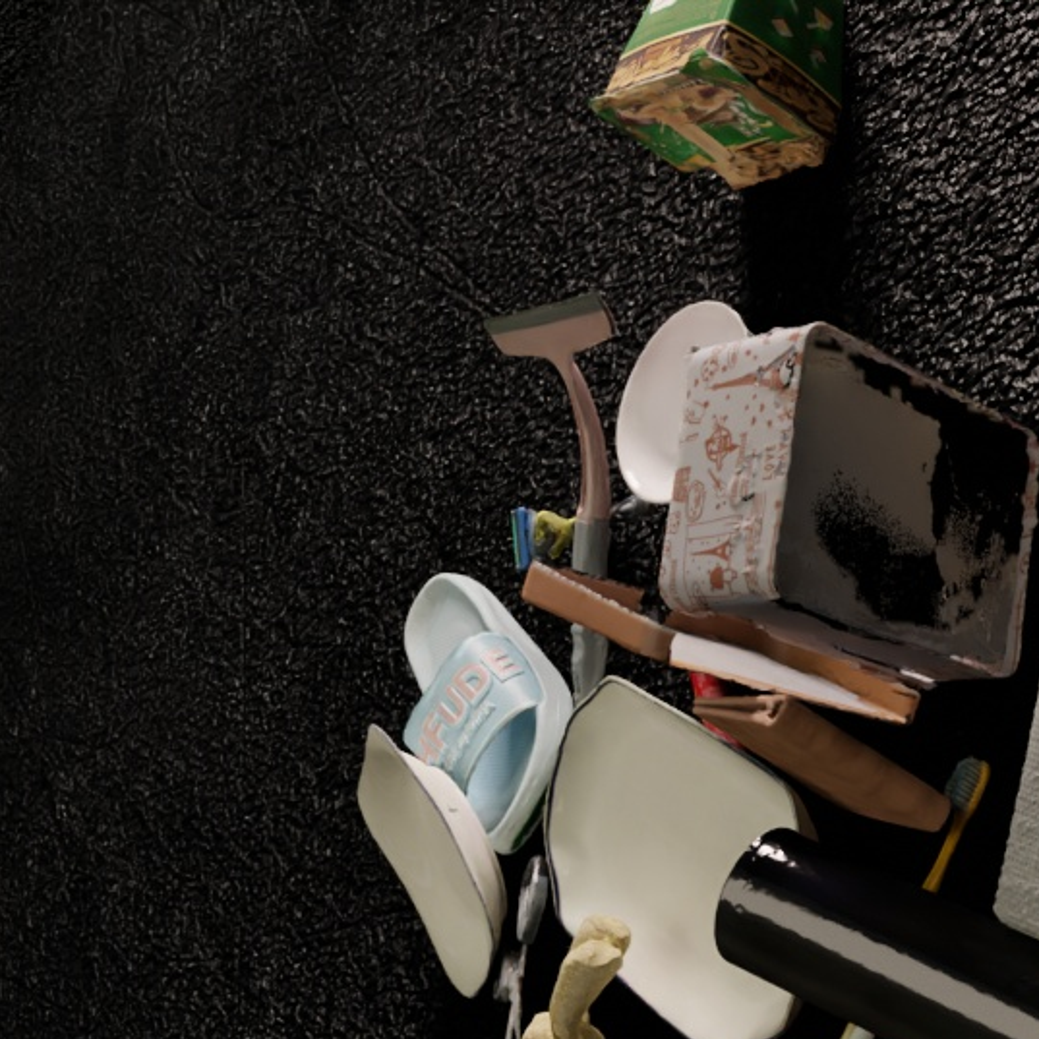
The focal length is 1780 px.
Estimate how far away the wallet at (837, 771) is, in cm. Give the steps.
Edges: (724, 695), (938, 831)
True size parallel to the image plane ≈ 12.3 cm
Size in pixels = √((938 − 724)² + (831 − 695)²) = 254 px
Distance = focal length × true size / size in pixels = 1780 × 12.3 / 254 = 86.2 cm
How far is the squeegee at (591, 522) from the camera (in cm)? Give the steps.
Edges: (500, 315), (592, 689)
True size parallel to the image plane ≈ 23.8 cm
Size in pixels = √((592 − 500)² + (689 − 315)²) = 385 px
Distance = focal length × true size / size in pixels = 1780 × 23.8 / 385 = 110.0 cm
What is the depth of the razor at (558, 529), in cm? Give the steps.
Edges: (509, 525), (657, 508)
True size parallel to the image plane ≈ 9.6 cm
Size in pixels = √((657 − 509)² + (525 − 508)²) = 149 px
Distance = focal length × true size / size in pixels = 1780 × 9.6 / 149 = 114.7 cm
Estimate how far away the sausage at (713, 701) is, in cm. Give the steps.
Edges: (697, 665), (744, 748)
True size parallel to the image plane ≈ 5.4 cm
Size in pixels = √((744 − 697)² + (748 − 665)²) = 95 px
Distance = focal length × true size / size in pixels = 1780 × 5.4 / 95 = 101.2 cm
